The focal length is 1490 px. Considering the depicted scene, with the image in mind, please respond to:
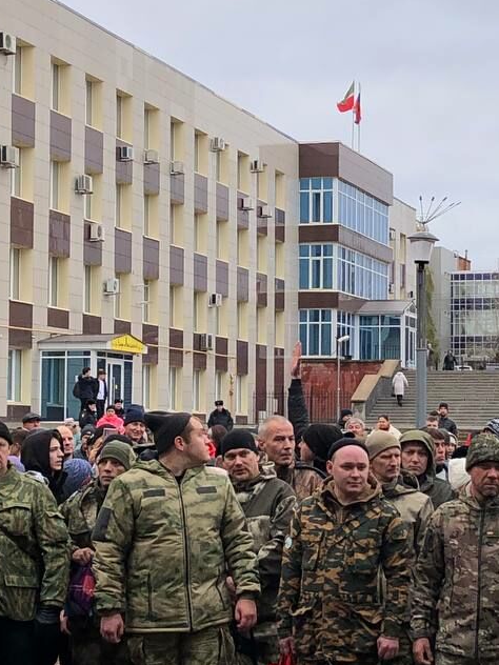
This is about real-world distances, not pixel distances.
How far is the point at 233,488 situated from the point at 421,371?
10.1 meters

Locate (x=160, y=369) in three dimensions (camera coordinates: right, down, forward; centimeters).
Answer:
(-334, 141, 5606)

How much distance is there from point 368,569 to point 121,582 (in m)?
1.42

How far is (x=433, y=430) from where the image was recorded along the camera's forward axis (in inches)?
581

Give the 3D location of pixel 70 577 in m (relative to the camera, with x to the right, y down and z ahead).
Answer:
(-1.11, 1.52, 9.25)

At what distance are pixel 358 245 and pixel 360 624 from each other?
65233mm

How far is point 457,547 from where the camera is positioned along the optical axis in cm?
821

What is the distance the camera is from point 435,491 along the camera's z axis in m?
10.1

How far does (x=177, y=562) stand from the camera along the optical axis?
8.52 meters

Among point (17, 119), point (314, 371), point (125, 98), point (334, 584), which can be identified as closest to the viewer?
point (334, 584)

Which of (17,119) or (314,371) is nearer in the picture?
(17,119)

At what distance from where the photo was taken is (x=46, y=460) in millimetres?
10694

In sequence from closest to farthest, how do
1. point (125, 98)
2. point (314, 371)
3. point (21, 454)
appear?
point (21, 454) < point (125, 98) < point (314, 371)

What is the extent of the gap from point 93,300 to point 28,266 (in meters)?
4.94

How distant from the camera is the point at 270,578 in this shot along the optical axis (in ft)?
30.4

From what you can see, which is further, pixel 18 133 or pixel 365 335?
pixel 365 335

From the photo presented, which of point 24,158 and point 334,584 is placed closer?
point 334,584

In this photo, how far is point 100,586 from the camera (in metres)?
8.48

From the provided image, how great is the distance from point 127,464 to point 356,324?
62.3 metres

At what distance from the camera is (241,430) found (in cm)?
962

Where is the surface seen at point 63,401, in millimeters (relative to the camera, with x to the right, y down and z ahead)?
(-5609, 2084, 45118)

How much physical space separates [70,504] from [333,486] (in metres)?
2.02

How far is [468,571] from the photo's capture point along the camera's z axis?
8139 millimetres
